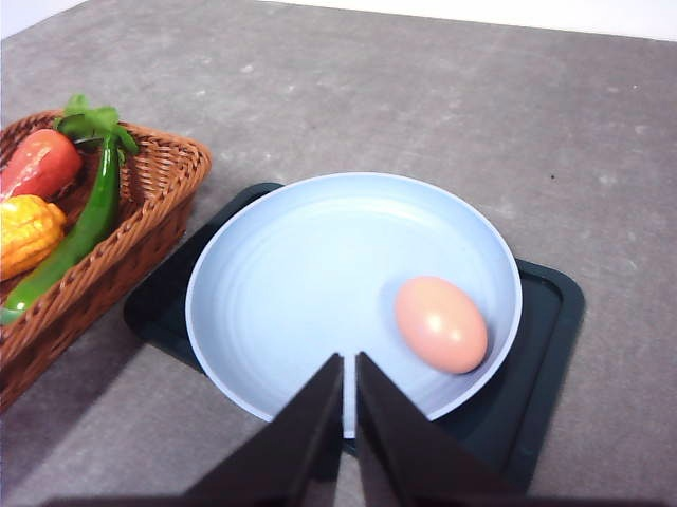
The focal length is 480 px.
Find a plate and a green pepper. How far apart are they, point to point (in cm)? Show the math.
Plate: pixel (294, 282), depth ≈ 31.6 cm
Green pepper: pixel (95, 224), depth ≈ 33.9 cm
Offset across the image ≈ 14.8 cm
Depth offset = 33.9 - 31.6 = 2.3 cm
Straight-line distance = sqrt(offset across the image^2 + depth offset^2) = sqrt(14.8^2 + 2.3^2) = 15.0 cm
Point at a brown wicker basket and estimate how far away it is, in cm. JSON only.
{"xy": [111, 264], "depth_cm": 28.0}
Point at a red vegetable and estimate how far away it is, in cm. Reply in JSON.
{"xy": [46, 163], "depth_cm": 36.1}
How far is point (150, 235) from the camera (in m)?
0.318
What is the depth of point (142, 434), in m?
0.261
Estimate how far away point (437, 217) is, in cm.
33.2
